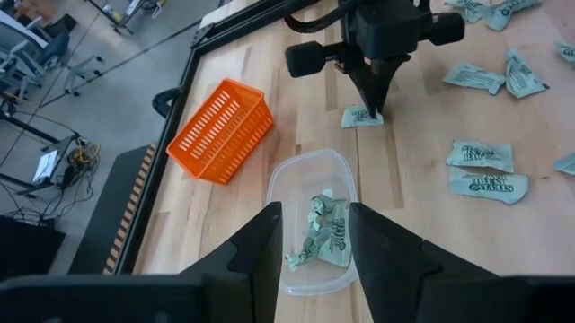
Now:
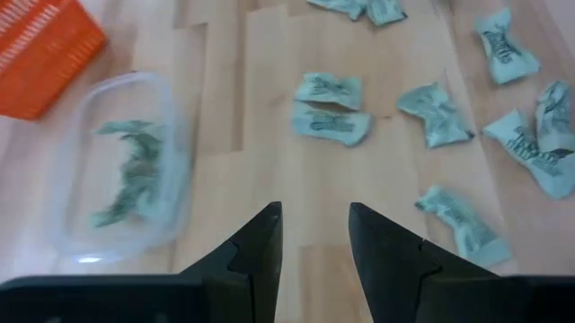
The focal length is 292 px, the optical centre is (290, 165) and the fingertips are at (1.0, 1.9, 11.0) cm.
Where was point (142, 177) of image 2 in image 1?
[326, 228]
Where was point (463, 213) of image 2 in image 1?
out of view
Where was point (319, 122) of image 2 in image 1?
[476, 184]
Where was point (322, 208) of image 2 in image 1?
[491, 261]
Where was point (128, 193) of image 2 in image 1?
[312, 241]
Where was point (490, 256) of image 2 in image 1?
out of view
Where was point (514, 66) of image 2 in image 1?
out of view
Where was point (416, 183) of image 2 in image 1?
out of view
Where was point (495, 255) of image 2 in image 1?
out of view
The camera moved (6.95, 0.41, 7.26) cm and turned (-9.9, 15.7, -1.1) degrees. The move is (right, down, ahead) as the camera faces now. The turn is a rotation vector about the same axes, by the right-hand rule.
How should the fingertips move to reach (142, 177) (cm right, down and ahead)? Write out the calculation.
Same point in image 1: (326, 228)
Lens distortion: small
Corrected for the turn = (326, 228) rotated by (9.9, -15.7, 1.1) degrees = (245, 176)
Disparity in x = 245 − 142 = 103 px
Pixels from centre = 245 − 290 = -45 px
Depth = (focal length × move right − pixels from centre × move ahead) / disparity = (292 × 6.95 − (-45) × 7.26) / 103 = (2029.4 − (-326.7)) / 103 = 2356.1 / 103 = 22.9 cm
Right of the camera = (x − centre x) × depth / focal length = (142 − 290) × 22.9 / 292 = -11.6 cm
Down from the camera = (y − centre y) × depth / focal length = (177 − 165) × 22.9 / 292 = 0.9 cm
Offset = (right, down, depth) − fingertips = (-11.6, 0.9, 22.9) − (1.0, 1.9, 11.0) = (-12.6, -1.0, 11.9) cm
Is that point where the fingertips would close? no
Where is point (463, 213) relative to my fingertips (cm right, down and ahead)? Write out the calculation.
Same point in image 1: out of view, so can't triangulate
Depth by eye ≈ 18.6 cm
Right of the camera = (x − centre x) × depth / focal length = (463 − 290) × 18.6 / 292 = 11.0 cm
Down from the camera = (y − centre y) × depth / focal length = (213 − 165) × 18.6 / 292 = 3.1 cm
Offset = (right, down, depth) − fingertips = (11.0, 3.1, 18.6) − (1.0, 1.9, 11.0) = (10.0, 1.2, 7.6) cm
Is that point where the fingertips would close? no
